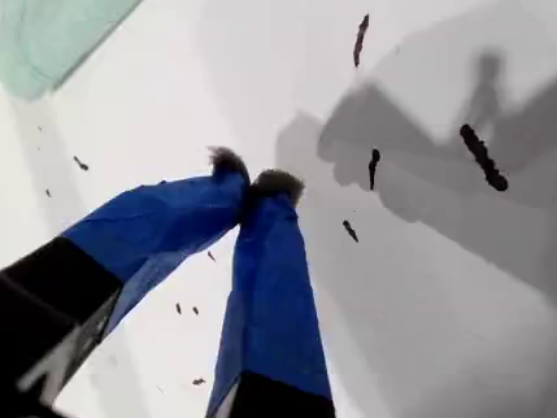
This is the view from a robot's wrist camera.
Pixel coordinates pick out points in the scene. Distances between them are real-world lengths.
the spot at pixel (38, 112) to the spot at pixel (395, 40) dist:
17 cm.
camera proximity the spot at pixel (38, 112) vs the spot at pixel (7, 230):
The spot at pixel (38, 112).
the spot at pixel (395, 40) vs the spot at pixel (25, 205) nearer camera:
The spot at pixel (395, 40).
deeper of the spot at pixel (368, 17) and the spot at pixel (0, 174):
The spot at pixel (0, 174).
distance the spot at pixel (7, 230) to the spot at pixel (0, 174):
3 cm.
the spot at pixel (491, 38) camera range:
14 cm.
